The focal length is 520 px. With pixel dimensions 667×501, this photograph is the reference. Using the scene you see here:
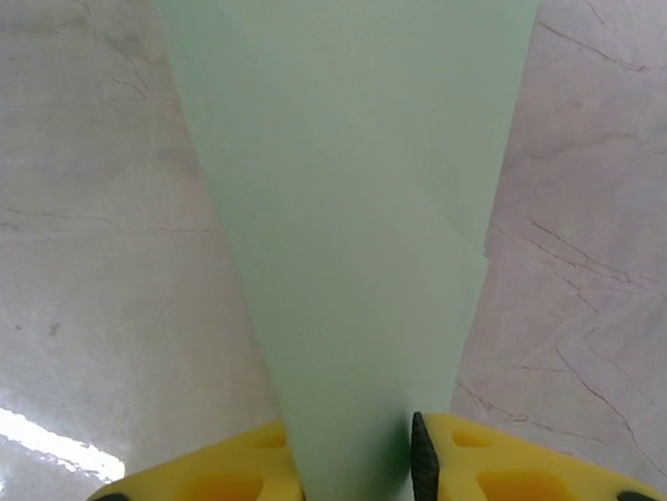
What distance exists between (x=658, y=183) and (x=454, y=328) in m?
0.068

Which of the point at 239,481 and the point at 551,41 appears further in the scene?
the point at 551,41

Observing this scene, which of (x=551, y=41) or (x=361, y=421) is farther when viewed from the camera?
(x=551, y=41)

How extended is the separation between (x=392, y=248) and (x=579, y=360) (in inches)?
2.20

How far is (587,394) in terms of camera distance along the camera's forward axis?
0.126m

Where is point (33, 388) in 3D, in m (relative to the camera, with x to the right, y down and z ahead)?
(-0.060, 0.028, 0.107)

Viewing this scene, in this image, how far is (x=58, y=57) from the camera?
0.109 metres

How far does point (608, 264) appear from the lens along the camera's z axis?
0.419 feet

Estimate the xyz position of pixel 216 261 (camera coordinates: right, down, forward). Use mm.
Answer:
(-25, 2, 113)

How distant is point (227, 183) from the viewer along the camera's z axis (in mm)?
115

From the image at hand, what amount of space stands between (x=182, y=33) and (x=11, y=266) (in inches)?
2.36

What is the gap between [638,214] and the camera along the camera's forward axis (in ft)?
0.424

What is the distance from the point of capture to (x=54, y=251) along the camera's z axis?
0.355 feet

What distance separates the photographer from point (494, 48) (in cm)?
12.4

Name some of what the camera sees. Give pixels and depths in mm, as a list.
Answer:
- table (659,257): 130 mm

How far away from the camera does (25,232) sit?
10.7 cm

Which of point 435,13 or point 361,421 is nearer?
point 361,421

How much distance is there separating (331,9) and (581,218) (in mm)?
79
